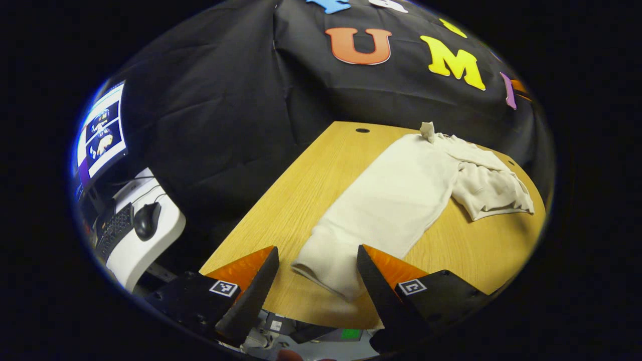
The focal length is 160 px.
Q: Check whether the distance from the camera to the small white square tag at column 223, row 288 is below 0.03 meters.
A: No
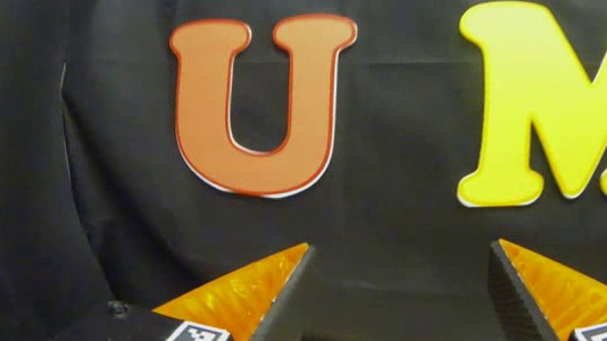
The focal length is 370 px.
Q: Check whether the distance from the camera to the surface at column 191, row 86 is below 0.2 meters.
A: No
